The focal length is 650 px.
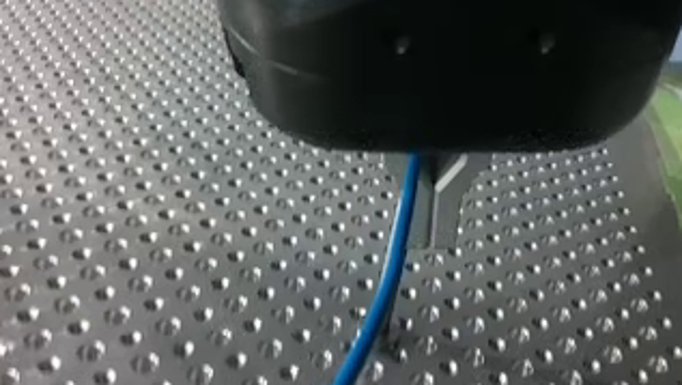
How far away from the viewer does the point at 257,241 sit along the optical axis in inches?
12.16

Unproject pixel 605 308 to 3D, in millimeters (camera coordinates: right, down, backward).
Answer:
(124, 54, -299)

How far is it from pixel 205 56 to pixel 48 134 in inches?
6.05

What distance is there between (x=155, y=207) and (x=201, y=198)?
2.2 cm

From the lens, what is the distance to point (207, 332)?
256 mm

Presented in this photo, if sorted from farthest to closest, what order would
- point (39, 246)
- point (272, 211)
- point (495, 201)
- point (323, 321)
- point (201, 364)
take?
point (495, 201), point (272, 211), point (39, 246), point (323, 321), point (201, 364)

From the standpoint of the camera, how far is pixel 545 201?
0.38 meters

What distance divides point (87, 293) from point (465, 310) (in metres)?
0.16

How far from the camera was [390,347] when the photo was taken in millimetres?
261

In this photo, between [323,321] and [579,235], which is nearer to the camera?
[323,321]

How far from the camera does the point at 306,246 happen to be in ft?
1.02

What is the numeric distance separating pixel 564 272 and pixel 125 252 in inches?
8.14

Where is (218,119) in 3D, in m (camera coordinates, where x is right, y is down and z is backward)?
(-0.076, -0.045, -0.412)

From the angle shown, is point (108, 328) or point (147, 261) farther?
point (147, 261)

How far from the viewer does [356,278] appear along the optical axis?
0.966 feet

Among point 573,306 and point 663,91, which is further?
point 663,91

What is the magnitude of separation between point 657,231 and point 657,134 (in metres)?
0.15

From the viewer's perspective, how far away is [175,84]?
44.2 cm

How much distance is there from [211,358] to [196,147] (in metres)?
0.16

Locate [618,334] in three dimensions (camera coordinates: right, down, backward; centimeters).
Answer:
(12.4, 6.4, -28.5)

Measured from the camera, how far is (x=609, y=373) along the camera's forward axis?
263mm

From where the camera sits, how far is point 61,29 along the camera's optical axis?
1.614 feet

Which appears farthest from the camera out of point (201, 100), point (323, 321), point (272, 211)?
point (201, 100)
